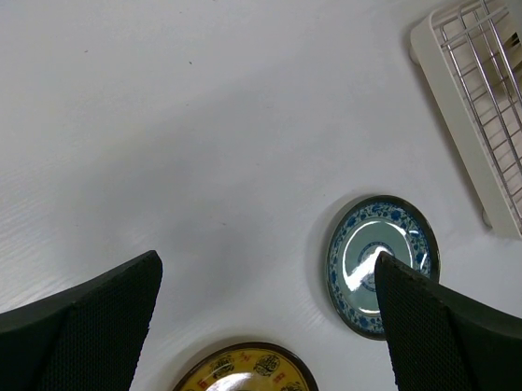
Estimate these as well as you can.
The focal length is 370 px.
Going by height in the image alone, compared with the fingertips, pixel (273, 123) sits higher.
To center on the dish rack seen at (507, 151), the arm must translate right.
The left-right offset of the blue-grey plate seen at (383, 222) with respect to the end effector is 4.6 inches right.
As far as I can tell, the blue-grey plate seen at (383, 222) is 15.6 inches from the camera.
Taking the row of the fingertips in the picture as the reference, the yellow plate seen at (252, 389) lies below it.
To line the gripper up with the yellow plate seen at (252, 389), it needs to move 0.7 inches left.
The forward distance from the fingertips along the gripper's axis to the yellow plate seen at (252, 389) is 0.2 inches.
